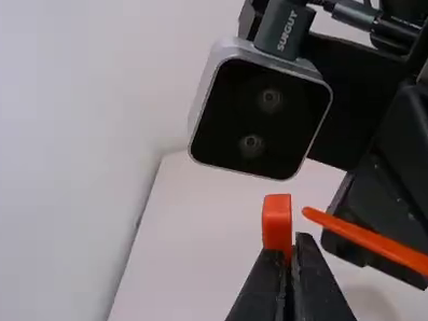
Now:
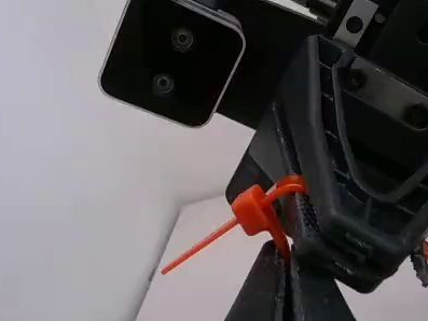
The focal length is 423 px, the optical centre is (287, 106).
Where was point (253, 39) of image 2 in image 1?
moved
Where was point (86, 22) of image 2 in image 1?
out of view
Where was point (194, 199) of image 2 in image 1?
[174, 150]
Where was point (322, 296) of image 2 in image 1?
on the gripper
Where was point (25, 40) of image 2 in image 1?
out of view
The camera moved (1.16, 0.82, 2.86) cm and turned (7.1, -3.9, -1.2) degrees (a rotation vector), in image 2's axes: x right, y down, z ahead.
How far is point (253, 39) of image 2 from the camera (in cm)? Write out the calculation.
Match in image 1: it moved, so can't triangulate
Depth by eye ≈ 16.1 cm
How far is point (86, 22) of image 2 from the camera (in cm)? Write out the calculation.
Match in image 1: out of view, so can't triangulate
Depth by eye ≈ 84.6 cm
